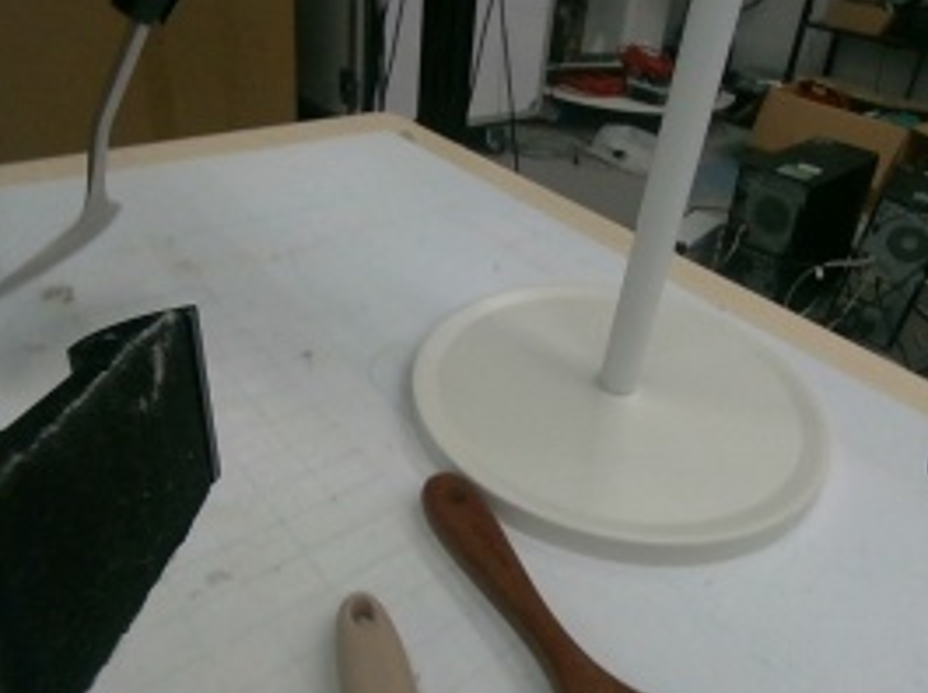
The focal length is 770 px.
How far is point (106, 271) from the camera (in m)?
0.460
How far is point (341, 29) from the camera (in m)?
2.205
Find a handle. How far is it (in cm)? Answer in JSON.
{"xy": [379, 691], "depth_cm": 23.0}
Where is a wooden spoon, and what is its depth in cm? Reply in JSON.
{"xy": [460, 533], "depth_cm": 29.2}
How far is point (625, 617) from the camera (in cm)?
28.0
